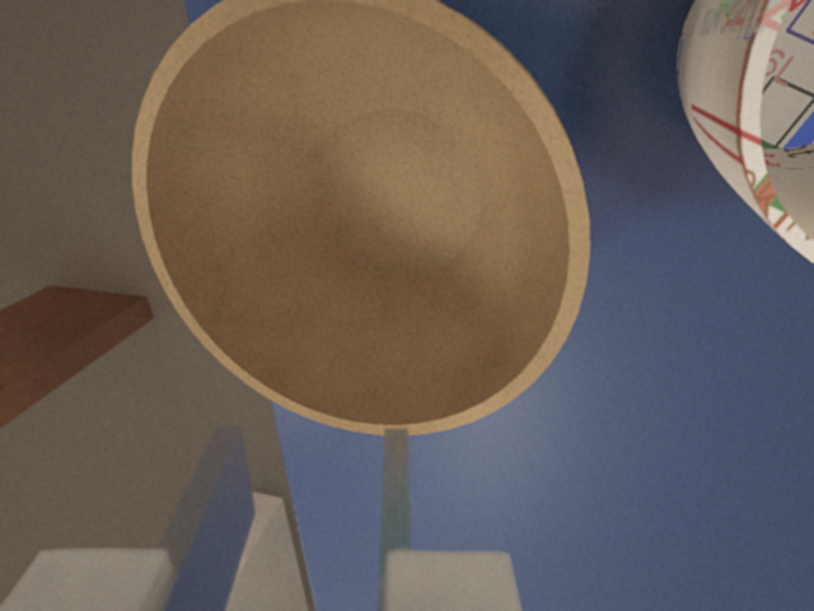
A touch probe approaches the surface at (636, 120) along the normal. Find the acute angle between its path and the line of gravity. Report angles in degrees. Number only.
0
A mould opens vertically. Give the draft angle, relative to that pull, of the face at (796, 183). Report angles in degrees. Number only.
6
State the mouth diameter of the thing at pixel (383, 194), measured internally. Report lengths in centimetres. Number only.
13
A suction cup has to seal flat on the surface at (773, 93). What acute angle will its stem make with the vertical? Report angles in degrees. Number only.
0
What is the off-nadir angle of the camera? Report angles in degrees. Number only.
33
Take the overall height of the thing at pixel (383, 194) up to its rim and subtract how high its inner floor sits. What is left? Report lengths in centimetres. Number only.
6
